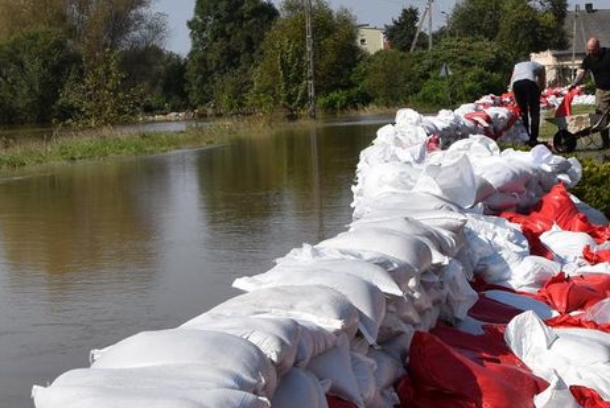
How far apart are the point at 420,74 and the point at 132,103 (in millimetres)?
16979

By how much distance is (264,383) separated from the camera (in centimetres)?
395

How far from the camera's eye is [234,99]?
7083 cm

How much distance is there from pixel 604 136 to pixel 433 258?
15.2 m

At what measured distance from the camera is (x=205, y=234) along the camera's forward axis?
1311 cm

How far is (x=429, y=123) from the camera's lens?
1445 cm

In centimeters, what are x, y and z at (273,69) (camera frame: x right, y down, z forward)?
(-130, -564, 6265)

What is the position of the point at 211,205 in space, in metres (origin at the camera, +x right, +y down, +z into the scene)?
(-1.01, 0.01, 16.42)

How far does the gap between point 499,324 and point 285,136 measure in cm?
3151

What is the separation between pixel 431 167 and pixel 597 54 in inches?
581

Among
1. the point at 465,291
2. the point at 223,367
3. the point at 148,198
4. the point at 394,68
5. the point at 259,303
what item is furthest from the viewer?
the point at 394,68

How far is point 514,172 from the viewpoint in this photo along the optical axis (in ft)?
31.0

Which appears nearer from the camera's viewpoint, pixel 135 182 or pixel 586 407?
pixel 586 407

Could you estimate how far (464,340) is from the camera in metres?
5.89

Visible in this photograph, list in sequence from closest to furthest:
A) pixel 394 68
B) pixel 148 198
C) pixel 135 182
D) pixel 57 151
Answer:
pixel 148 198
pixel 135 182
pixel 57 151
pixel 394 68

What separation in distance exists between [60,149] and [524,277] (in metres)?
25.1

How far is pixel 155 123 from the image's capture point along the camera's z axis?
65656 mm

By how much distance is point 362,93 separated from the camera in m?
65.3

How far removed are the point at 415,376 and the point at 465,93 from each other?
174ft

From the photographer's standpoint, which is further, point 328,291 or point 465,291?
point 465,291

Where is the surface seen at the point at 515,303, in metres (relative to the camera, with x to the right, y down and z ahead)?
(0.97, 0.45, 6.87)

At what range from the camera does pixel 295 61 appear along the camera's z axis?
61.4m

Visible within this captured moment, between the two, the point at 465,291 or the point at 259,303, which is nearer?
the point at 259,303
